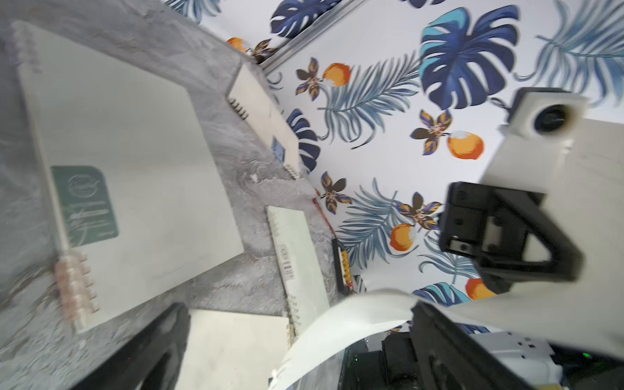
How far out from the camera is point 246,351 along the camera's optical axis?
0.297m

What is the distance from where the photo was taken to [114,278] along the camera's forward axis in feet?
0.661

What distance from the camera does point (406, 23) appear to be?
633 mm

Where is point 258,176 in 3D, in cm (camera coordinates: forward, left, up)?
(47.3, 11.1, 3.7)

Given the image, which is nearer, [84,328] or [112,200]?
[84,328]

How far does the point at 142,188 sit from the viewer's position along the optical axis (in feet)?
0.818

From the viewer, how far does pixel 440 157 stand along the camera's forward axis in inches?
26.42

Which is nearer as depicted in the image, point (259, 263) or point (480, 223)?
point (480, 223)

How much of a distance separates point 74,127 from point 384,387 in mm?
617

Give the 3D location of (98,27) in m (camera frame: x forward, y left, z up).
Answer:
(0.267, 0.264, 0.194)

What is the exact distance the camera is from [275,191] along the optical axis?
0.514 m

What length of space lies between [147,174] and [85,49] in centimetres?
14.4

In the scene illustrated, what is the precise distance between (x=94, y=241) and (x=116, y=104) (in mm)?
150

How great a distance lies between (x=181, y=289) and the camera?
0.824 ft

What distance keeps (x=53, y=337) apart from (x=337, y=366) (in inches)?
17.57

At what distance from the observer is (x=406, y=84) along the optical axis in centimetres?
66.2

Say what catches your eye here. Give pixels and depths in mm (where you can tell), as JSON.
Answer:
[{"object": "page", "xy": [343, 321]}, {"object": "green-labelled notebook", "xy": [136, 173], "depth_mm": 249}]
